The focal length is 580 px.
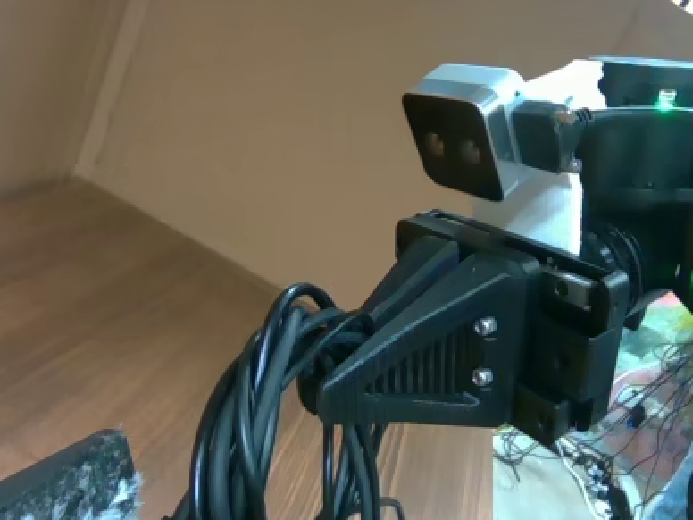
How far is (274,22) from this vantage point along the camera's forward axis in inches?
33.34

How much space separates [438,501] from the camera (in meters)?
0.72

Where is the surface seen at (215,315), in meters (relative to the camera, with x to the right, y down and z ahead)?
(-0.182, 0.078, 0.849)

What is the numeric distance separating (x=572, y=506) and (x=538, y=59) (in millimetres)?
2039

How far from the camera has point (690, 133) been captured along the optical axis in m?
0.23

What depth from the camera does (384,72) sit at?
2.725 ft

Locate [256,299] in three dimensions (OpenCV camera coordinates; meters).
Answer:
(-0.137, 0.061, 0.930)

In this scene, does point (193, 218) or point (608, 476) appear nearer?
point (193, 218)

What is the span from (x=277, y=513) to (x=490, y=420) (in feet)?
1.51

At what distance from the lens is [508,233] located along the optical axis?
8.85 inches

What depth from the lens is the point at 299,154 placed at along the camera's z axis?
2.970ft

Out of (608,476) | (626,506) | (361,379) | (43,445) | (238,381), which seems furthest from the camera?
(608,476)

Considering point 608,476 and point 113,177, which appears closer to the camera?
point 113,177

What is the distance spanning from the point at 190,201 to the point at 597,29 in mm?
668

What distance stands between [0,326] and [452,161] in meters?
0.62

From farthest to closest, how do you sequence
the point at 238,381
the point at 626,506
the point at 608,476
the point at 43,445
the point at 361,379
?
1. the point at 608,476
2. the point at 626,506
3. the point at 43,445
4. the point at 361,379
5. the point at 238,381

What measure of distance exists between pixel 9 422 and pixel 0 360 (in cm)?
8.5

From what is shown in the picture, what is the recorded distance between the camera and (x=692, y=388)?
2.26m

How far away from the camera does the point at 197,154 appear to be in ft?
3.11

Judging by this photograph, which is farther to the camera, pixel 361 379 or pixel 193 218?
pixel 193 218

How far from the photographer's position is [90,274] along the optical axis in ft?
2.65

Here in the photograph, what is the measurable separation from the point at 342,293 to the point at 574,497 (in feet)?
6.11

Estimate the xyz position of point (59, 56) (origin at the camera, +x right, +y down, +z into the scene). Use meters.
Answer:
(-0.383, -0.275, 0.829)
